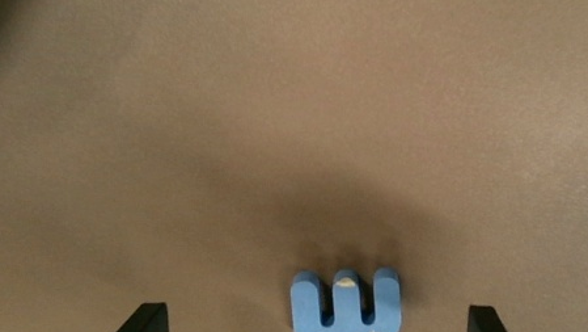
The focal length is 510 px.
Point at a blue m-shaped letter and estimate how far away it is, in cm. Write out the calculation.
Pixel: (347, 323)
Edge pixels: (293, 310), (400, 304)
Apparent span = sqrt((400 - 293)^2 + (310 - 304)^2) = 107 px
Real span: about 3.6 cm
Distance = focal length * real span / apparent span = 510 * 3.6 / 107 = 17.2 cm
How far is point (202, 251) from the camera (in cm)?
17.5
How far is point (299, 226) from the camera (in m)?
0.17
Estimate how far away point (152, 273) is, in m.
0.18
